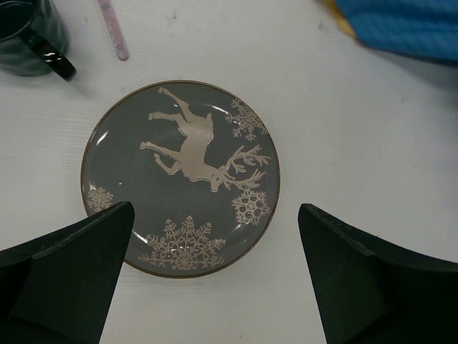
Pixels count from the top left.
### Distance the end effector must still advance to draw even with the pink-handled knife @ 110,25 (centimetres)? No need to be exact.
About 24 centimetres, forward only.

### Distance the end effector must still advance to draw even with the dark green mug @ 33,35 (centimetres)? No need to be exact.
About 15 centimetres, forward only.

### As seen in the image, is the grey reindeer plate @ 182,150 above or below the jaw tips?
In the image, the grey reindeer plate @ 182,150 is above the jaw tips.

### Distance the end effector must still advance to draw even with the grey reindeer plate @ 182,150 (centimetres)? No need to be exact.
About 14 centimetres, forward only.

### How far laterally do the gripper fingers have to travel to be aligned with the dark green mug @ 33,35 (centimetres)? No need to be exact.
About 15 centimetres left, I think.

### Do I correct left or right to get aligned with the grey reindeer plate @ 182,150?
The answer is left.

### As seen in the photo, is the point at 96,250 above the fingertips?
No.

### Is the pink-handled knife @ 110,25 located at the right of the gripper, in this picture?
no

